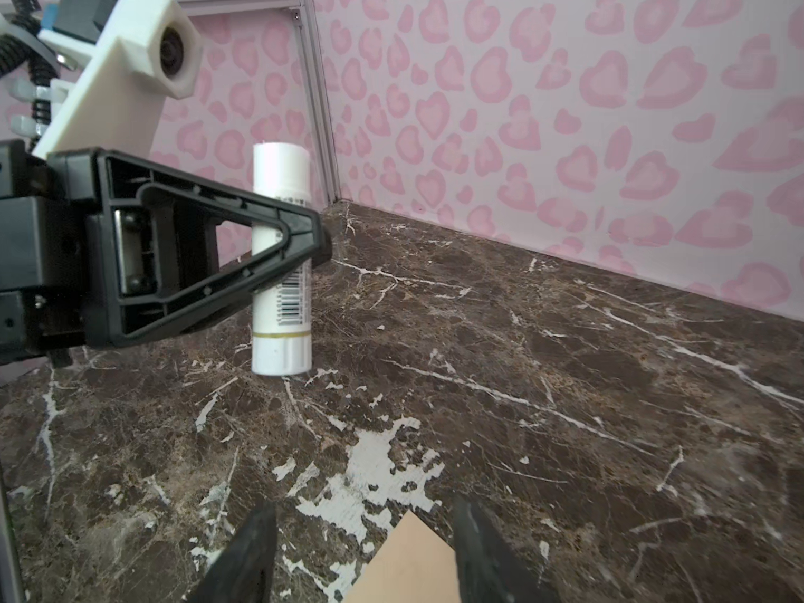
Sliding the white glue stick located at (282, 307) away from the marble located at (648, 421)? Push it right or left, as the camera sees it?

left

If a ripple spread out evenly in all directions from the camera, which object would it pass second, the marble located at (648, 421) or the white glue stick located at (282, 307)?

the marble

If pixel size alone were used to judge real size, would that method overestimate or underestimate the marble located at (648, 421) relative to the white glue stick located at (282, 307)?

underestimate

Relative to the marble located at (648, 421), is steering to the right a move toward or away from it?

toward

